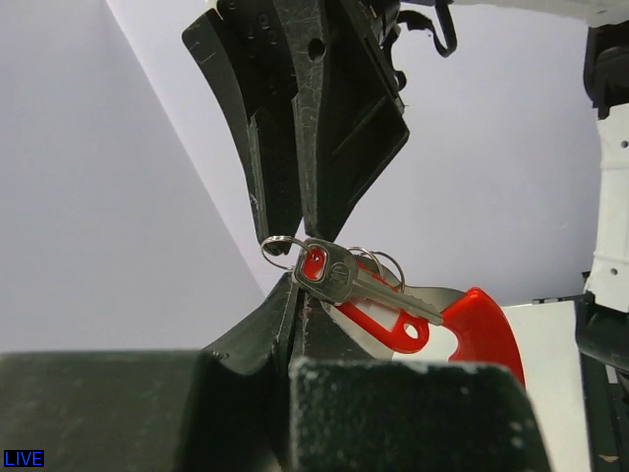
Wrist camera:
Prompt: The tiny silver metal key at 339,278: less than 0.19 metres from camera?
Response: yes

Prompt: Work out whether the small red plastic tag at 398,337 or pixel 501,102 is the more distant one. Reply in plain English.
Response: Of the two, the small red plastic tag at 398,337 and pixel 501,102, the farther is pixel 501,102.

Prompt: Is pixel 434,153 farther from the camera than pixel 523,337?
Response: yes

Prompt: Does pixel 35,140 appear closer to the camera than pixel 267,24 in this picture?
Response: no

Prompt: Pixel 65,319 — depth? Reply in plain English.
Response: The range from the camera to pixel 65,319 is 0.686 metres.

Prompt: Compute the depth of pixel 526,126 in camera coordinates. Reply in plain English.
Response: Pixel 526,126 is at a depth of 0.625 metres.

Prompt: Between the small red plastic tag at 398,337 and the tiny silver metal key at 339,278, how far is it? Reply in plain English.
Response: The distance separating the tiny silver metal key at 339,278 and the small red plastic tag at 398,337 is roughly 0.029 metres.

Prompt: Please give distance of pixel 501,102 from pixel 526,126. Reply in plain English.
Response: Going straight from pixel 501,102 to pixel 526,126 covers 0.056 metres.

